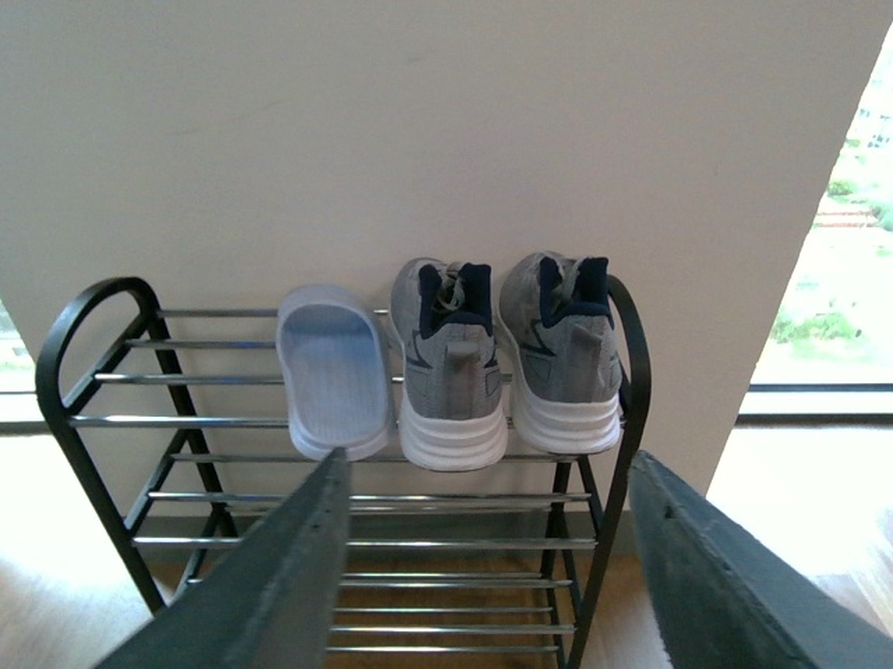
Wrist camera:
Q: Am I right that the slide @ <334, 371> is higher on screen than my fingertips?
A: yes
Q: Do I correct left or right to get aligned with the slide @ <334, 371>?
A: left
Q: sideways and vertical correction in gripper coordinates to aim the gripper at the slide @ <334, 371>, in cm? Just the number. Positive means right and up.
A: -11, -20
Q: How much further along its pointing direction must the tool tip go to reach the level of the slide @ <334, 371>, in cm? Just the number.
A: 33
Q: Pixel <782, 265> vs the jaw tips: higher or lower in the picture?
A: higher
